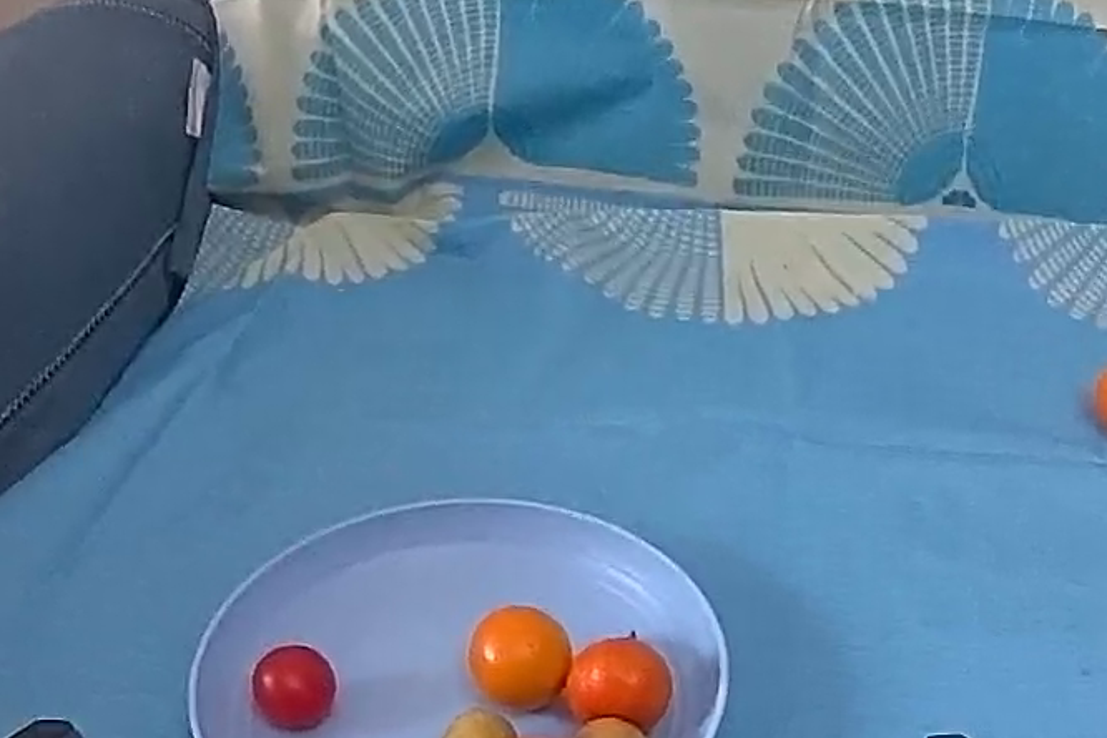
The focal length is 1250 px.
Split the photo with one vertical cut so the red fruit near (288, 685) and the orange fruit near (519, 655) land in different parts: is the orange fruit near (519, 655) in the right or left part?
Right.

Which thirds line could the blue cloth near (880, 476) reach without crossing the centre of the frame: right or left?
Right.

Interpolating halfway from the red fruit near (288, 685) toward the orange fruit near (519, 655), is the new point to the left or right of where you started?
Right.

